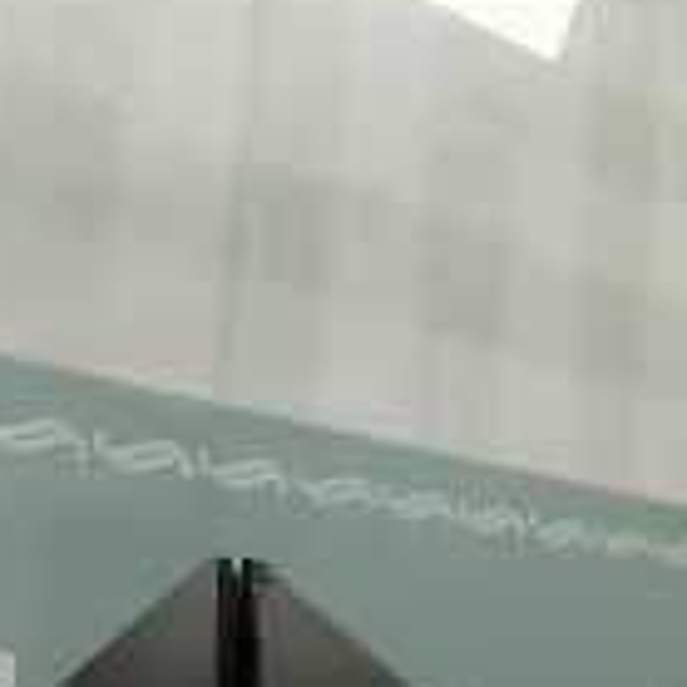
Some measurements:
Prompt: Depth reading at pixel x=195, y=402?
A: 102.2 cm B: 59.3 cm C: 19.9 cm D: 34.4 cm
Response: D

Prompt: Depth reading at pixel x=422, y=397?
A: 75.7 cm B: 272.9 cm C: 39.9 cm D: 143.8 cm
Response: C

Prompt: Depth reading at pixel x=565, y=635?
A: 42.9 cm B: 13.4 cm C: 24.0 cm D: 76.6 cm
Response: A

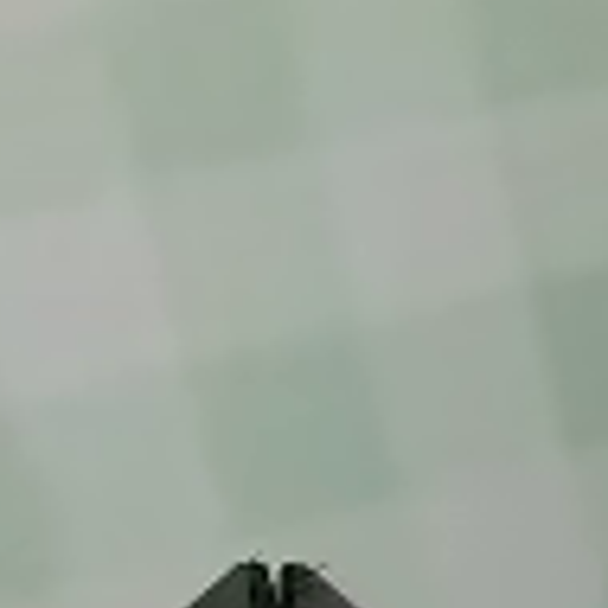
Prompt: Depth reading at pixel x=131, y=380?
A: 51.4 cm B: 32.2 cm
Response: B

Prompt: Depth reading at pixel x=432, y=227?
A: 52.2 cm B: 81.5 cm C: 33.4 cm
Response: C

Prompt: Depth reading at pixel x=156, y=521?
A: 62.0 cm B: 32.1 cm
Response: B

